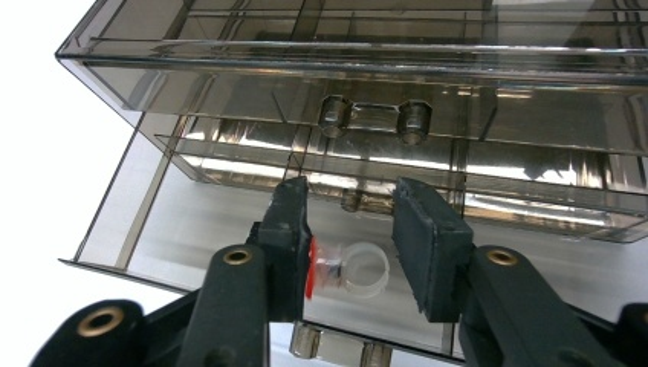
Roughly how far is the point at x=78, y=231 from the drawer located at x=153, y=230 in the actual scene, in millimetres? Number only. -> 54
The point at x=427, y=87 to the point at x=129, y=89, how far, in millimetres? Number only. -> 113
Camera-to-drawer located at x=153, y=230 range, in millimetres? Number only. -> 202
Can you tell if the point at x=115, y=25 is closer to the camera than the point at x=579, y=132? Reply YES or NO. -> NO
